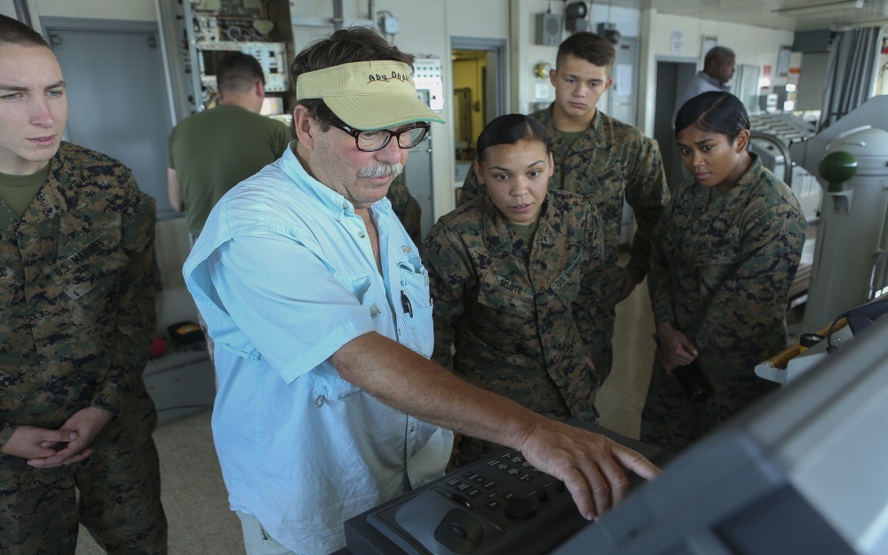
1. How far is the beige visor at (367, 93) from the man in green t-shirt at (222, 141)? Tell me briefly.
Close to 1.4 meters.
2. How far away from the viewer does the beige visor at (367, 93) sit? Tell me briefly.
About 1.2 meters from the camera.
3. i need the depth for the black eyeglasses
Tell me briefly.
About 1.2 meters.
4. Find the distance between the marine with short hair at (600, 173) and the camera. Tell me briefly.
2.2 meters.
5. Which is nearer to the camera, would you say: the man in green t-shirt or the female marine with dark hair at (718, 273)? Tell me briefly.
Looks like the female marine with dark hair.
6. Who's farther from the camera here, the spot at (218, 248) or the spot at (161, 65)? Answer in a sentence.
The spot at (161, 65), it's more distant.
